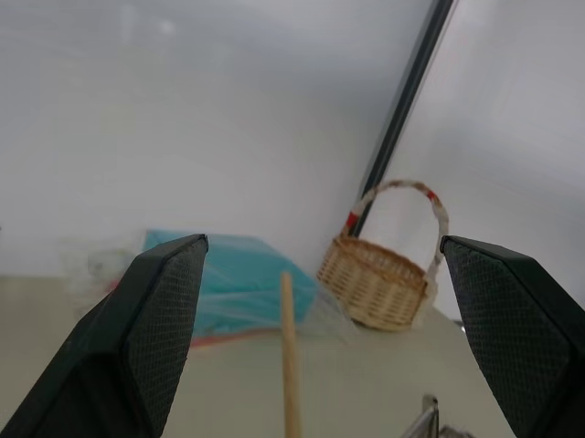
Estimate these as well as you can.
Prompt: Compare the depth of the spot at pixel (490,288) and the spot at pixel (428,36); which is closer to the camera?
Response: The spot at pixel (490,288).

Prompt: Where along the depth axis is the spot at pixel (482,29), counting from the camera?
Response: 31.9 inches.

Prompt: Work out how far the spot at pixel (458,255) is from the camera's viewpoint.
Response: 3.8 inches.

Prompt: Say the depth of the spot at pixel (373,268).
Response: 23.6 inches.

